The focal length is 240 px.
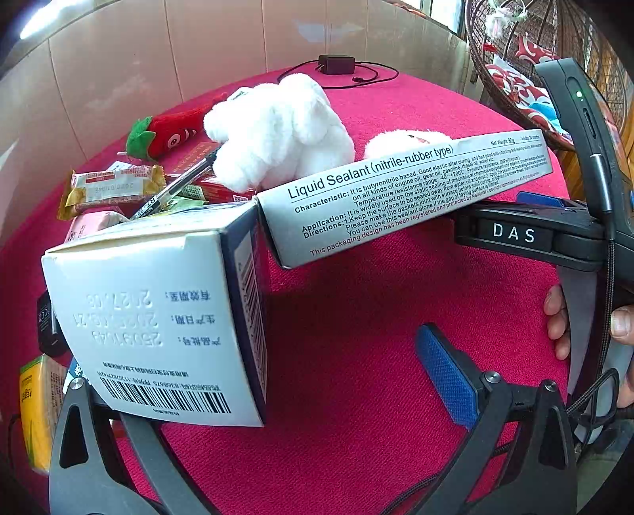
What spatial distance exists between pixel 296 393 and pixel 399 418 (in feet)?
0.16

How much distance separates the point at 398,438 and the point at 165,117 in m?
0.31

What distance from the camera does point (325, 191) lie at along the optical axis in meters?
0.08

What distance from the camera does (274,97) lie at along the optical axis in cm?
9.7

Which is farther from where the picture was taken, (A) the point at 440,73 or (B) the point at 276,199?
(A) the point at 440,73

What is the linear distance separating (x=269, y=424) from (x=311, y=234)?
0.269ft

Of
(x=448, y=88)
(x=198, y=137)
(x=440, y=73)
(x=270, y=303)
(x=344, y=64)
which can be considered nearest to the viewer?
(x=270, y=303)

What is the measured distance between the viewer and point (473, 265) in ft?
0.44

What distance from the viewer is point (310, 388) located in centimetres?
9.7

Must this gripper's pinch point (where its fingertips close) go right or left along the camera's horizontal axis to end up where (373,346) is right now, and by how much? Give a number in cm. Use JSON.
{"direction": "right", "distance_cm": 2.8}

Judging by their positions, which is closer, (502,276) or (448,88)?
(502,276)

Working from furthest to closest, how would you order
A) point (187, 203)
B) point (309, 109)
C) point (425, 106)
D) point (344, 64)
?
point (344, 64)
point (425, 106)
point (187, 203)
point (309, 109)

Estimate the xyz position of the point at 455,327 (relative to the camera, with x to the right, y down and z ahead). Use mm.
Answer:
(76, 36, 111)

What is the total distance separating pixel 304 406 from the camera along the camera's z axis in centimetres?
9.2

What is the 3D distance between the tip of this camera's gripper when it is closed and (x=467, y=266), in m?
0.10

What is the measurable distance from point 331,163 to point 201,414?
0.13 metres

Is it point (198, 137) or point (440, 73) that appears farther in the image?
point (440, 73)

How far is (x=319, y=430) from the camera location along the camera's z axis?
8.6 centimetres

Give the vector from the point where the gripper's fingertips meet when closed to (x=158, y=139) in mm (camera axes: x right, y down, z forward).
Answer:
(-154, -154, 55)

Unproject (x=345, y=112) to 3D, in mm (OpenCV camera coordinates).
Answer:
(39, -182, 261)

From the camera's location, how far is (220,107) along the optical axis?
11.0cm

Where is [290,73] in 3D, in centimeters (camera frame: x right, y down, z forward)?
(-4.8, -37.8, 39.2)

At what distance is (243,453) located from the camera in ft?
0.26

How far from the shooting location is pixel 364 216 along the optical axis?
84mm

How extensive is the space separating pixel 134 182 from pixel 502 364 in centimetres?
24.3

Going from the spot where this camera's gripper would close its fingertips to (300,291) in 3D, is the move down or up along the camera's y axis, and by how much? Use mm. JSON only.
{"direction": "up", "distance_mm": 18}
